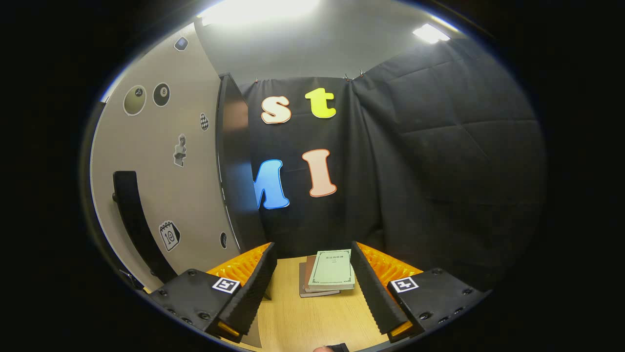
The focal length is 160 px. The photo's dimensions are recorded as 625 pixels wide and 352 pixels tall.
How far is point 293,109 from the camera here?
905 millimetres

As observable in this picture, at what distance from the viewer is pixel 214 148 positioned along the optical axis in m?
0.305

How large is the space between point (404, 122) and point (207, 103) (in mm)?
741

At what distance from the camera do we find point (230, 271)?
82mm

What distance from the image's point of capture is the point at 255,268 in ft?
0.308

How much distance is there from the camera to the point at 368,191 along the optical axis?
0.867 meters

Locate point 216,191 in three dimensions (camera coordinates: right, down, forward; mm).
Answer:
(-214, 29, 296)

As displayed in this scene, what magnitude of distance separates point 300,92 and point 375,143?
63.1 cm

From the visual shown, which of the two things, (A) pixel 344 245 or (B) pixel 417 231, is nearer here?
(B) pixel 417 231

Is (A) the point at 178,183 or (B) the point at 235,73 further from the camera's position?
(B) the point at 235,73

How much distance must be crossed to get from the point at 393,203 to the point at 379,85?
29.41 inches

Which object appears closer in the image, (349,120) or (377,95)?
(377,95)

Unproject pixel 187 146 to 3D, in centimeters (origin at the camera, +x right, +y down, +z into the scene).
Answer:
(-21.4, -6.3, 19.7)

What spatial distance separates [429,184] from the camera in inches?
20.75

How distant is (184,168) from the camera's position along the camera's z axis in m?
0.188

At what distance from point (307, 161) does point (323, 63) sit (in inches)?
38.50

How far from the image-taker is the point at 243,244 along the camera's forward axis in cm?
35.1

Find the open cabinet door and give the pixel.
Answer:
(161, 181)
